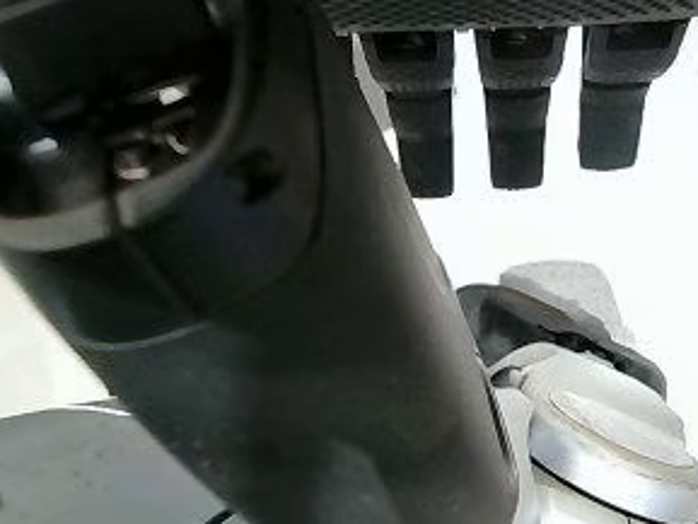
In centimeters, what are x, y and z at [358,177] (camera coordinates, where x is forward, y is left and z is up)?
(6.4, -0.1, 0.7)

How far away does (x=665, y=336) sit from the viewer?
1.814ft

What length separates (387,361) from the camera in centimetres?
7.3

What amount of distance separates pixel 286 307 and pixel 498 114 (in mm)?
125

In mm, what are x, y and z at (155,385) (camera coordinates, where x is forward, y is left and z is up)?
(66, 17, -11)

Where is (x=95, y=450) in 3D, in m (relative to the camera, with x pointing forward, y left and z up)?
(0.137, 0.045, -0.034)

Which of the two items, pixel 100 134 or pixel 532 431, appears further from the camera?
pixel 532 431

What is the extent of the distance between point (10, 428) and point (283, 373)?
0.310 ft

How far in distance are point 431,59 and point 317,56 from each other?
8.8 centimetres

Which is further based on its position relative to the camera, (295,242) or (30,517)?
(30,517)

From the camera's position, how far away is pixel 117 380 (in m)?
0.066

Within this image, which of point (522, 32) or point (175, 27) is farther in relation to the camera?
point (522, 32)

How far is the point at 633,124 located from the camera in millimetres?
164

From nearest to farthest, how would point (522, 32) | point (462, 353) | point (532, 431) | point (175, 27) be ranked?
1. point (175, 27)
2. point (462, 353)
3. point (522, 32)
4. point (532, 431)

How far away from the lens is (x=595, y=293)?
0.577m

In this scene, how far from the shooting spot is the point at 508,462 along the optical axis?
11.7 cm

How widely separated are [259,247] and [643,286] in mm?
560

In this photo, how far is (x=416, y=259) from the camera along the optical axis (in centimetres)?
7.3

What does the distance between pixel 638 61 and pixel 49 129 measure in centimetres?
11.8

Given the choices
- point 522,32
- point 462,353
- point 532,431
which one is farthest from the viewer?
point 532,431

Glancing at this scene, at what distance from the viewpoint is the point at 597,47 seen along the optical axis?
0.143 m

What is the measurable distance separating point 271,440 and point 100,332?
0.020m

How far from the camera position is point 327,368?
2.72 inches
